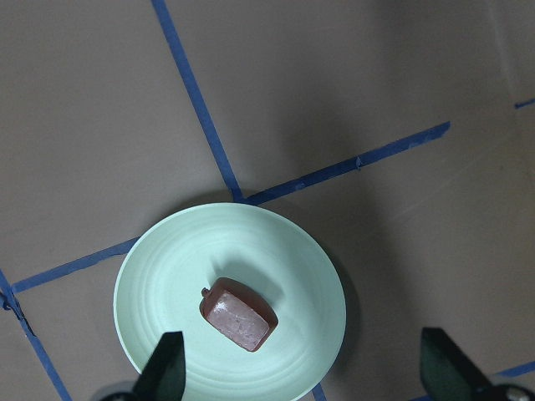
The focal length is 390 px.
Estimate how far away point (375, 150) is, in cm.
32.3
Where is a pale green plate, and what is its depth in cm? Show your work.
Location: (246, 244)
Endpoints: (114, 302), (343, 302)
Span in pixels = 343 - 114 = 229 px
True span ~ 19.6 cm
Distance = focal length * true span / span in pixels = 390 * 19.6 / 229 = 33.4 cm
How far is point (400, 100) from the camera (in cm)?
31.4
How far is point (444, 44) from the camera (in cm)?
30.4
